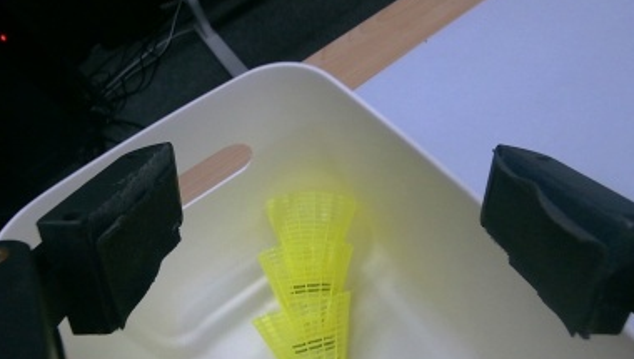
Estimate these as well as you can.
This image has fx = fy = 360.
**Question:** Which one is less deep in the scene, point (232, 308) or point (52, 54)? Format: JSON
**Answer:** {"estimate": "point (232, 308)"}

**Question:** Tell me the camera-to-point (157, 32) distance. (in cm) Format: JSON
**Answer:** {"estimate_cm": 175.6}

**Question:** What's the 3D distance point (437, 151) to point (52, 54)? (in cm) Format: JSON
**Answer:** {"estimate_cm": 125.7}

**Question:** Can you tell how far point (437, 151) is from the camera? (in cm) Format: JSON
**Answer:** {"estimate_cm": 31.5}

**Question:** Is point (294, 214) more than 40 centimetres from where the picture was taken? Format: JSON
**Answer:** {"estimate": false}

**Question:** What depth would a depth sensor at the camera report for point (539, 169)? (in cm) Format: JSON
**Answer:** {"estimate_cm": 8.1}

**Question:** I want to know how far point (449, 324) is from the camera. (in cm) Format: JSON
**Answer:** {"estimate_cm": 23.7}

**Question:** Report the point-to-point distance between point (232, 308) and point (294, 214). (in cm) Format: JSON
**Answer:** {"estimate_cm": 9.0}

